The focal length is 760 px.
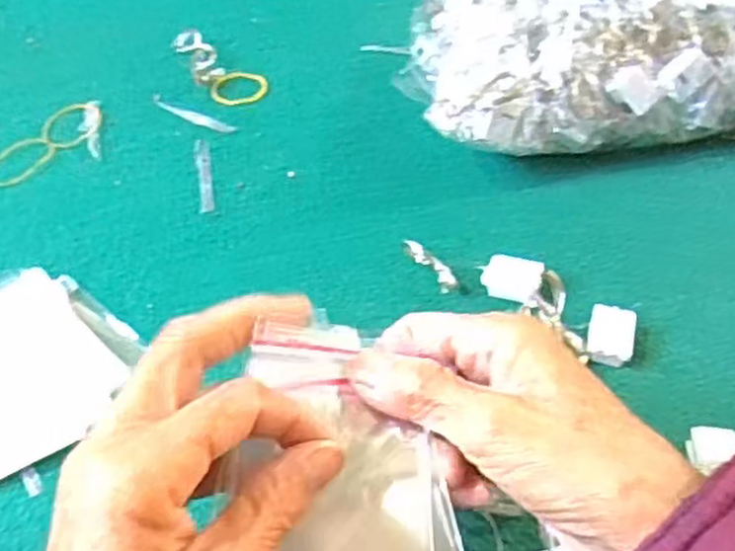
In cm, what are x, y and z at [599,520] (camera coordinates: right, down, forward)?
(6.8, 7.2, 22.5)

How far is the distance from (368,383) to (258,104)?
306mm

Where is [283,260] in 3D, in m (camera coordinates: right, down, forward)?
(-0.047, -0.008, 0.423)

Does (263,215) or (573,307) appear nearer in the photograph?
(573,307)

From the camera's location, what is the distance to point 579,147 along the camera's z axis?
44.4 centimetres

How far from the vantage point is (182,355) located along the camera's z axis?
0.24 meters

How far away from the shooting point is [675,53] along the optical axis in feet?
1.39

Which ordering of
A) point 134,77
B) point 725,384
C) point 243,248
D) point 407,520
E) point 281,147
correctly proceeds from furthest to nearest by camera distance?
point 134,77, point 281,147, point 243,248, point 725,384, point 407,520

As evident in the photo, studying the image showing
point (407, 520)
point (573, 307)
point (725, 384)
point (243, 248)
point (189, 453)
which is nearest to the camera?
point (189, 453)

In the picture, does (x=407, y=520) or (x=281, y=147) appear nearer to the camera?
(x=407, y=520)

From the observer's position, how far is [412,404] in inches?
10.17

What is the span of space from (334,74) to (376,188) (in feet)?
0.41

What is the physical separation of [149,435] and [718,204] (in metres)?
0.34

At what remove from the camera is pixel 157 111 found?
521 mm

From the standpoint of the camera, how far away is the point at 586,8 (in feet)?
1.40

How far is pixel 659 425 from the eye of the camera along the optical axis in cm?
34.2

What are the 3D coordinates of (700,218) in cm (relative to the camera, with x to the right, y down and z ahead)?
(18.4, -3.1, 42.3)

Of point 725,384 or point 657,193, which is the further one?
point 657,193

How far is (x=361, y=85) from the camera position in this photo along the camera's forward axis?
0.53 m

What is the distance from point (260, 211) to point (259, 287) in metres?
0.06

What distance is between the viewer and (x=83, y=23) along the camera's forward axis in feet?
1.97

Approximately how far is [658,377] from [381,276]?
146mm

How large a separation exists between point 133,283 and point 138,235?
3.8 cm
